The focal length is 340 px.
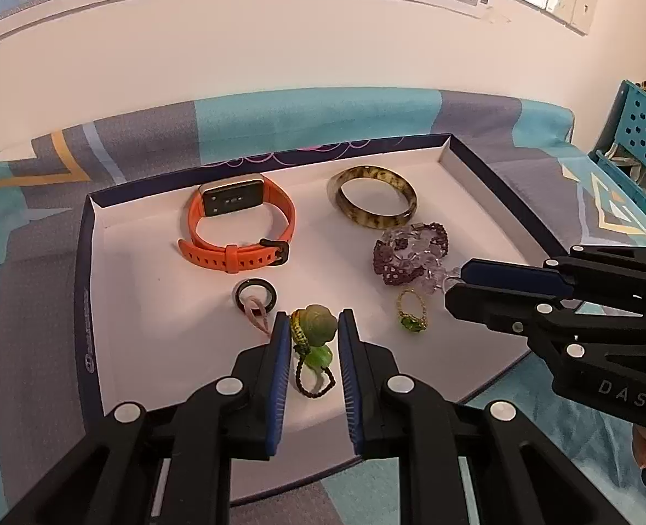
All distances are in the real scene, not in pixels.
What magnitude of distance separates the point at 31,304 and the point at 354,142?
9.87 inches

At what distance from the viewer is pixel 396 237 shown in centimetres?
21.1

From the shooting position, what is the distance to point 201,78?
0.226 metres

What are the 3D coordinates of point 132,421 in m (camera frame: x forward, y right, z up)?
(0.064, -0.044, -0.038)

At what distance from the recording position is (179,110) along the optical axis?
0.225m

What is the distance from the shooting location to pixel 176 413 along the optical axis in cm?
7.1

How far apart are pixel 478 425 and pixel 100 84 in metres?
0.297

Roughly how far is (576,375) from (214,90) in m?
0.294

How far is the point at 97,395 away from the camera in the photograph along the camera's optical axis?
0.113 m

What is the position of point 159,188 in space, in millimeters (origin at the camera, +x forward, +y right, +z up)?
(195, -105, 46)

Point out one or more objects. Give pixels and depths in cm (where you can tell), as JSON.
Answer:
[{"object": "green stone", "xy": [316, 365], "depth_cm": 15.4}, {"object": "purple bead bracelet", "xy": [411, 251]}, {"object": "tortoiseshell bangle", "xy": [375, 204]}, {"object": "blue perforated basket", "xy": [638, 140]}, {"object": "black ring", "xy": [255, 294]}, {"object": "orange watch", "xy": [238, 223], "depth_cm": 21.0}]

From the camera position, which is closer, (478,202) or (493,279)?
(493,279)

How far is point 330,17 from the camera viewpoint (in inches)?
8.99

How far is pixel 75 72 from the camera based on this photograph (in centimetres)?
17.1

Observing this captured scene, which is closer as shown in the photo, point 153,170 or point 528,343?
point 528,343

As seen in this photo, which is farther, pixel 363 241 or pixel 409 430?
pixel 363 241

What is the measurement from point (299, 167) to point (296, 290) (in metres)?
0.094

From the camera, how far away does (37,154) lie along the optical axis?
7.16 inches
